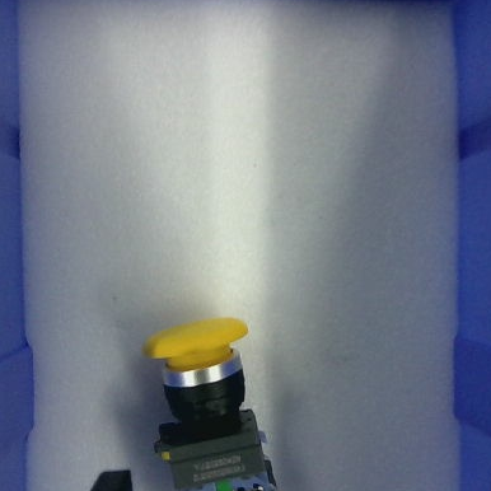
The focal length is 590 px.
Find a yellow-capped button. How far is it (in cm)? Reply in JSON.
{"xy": [196, 345], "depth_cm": 21.3}
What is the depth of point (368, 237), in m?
0.256
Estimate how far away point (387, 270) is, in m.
0.257
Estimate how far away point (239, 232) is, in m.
0.252
